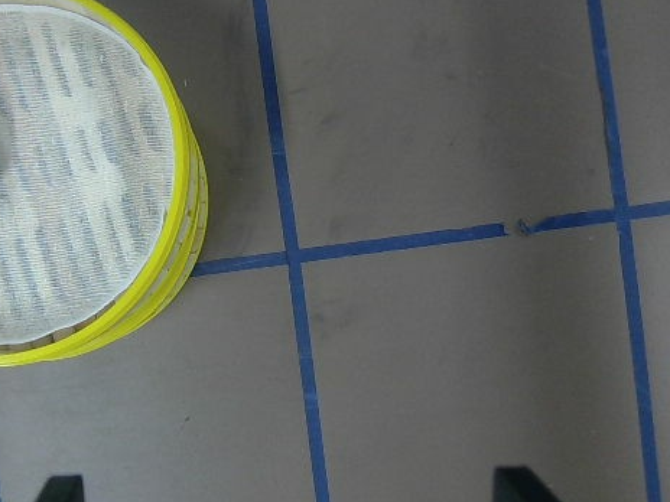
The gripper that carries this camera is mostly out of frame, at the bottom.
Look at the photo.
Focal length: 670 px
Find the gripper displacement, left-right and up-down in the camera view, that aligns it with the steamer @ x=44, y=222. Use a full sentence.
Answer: Getting the TCP in line with the steamer @ x=44, y=222 takes 12.9 centimetres to the left and 4.5 centimetres up.
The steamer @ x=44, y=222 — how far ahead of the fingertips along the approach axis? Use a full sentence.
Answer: Along the gripper's pointing direction, the steamer @ x=44, y=222 lies ahead of the fingertips by 25.2 centimetres.
